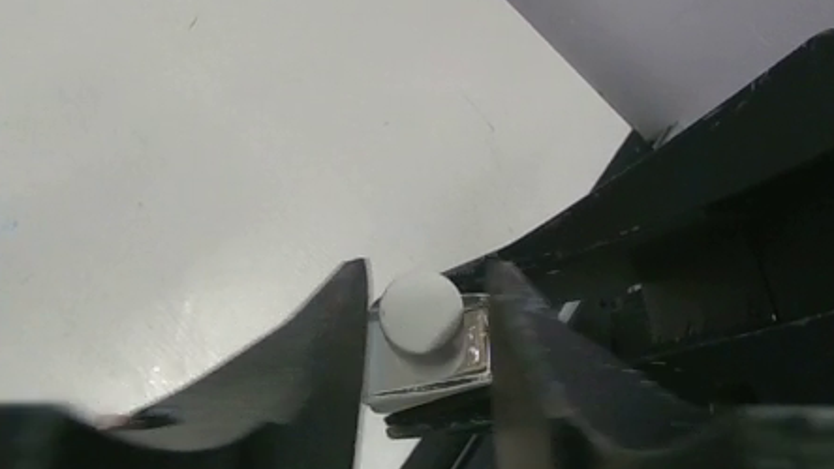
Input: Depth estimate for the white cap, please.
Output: 15 cm
